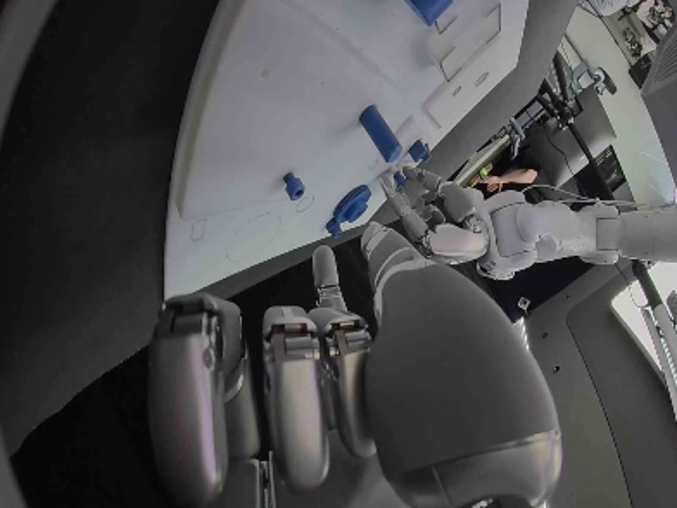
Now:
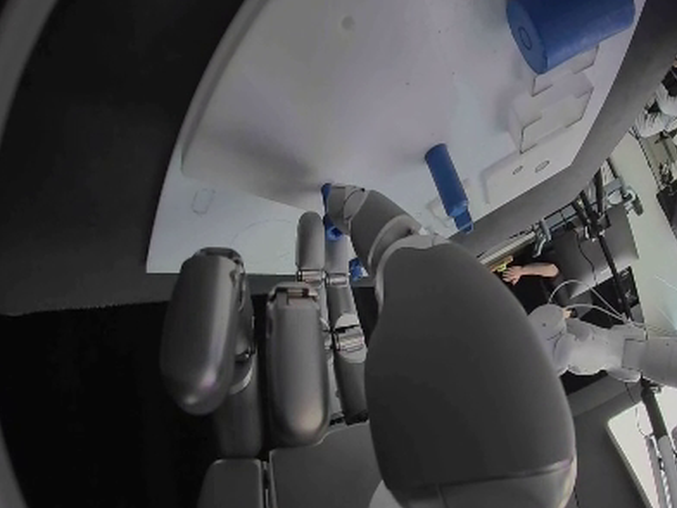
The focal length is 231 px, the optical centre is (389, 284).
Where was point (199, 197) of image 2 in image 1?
[195, 228]
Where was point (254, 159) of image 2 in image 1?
[230, 185]
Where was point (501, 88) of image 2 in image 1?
[411, 38]
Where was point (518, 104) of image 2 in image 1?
[431, 43]
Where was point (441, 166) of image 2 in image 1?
[374, 125]
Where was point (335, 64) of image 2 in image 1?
[266, 100]
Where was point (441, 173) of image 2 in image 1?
[375, 130]
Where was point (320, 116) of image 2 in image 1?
[267, 136]
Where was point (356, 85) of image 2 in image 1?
[286, 104]
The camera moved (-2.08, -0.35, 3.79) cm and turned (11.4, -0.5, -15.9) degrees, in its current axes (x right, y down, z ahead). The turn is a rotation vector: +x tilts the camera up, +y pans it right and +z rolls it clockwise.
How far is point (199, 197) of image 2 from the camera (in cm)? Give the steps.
Same point in image 1: (195, 228)
Lens distortion: too large to triangulate
Estimated depth ≈ 10.1 cm
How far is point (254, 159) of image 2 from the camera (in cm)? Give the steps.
Same point in image 1: (230, 185)
Lens distortion: too large to triangulate
Estimated depth ≈ 8.8 cm
